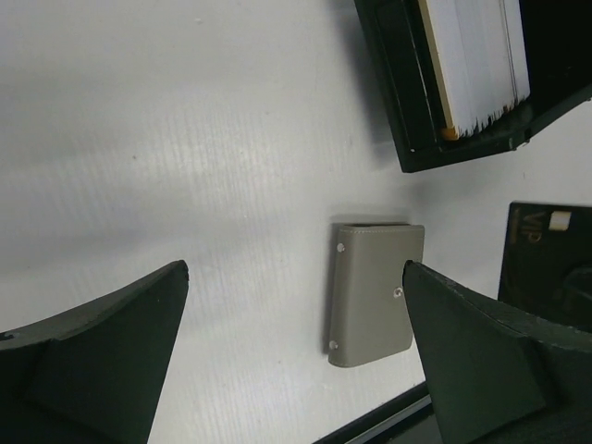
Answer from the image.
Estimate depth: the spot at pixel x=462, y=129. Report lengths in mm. 224 mm
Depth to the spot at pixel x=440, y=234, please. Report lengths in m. 0.310 m
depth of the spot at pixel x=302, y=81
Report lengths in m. 0.229 m
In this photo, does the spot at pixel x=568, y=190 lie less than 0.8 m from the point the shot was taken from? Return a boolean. True
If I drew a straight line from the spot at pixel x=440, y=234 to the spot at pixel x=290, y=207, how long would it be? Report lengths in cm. 14.6 cm
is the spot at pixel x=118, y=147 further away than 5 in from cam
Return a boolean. True
